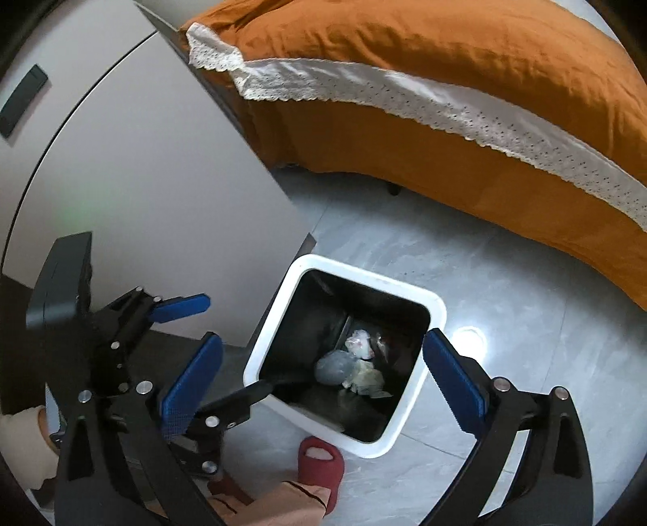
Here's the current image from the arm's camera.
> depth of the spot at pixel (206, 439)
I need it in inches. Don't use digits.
Four inches.
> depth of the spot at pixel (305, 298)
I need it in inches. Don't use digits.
Fourteen inches.
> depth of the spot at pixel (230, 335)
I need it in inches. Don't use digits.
Twenty inches.
